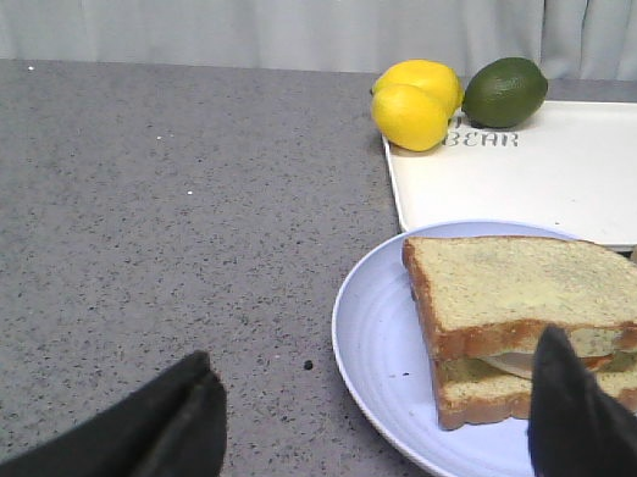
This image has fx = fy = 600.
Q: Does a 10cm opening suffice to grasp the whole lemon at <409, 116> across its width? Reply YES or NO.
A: YES
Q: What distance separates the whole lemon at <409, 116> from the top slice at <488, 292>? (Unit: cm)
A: 25.5cm
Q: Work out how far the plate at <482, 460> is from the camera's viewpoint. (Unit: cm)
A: 31.5cm
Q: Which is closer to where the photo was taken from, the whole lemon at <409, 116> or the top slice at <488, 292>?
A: The top slice
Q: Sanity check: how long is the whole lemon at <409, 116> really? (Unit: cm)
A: 7.5cm
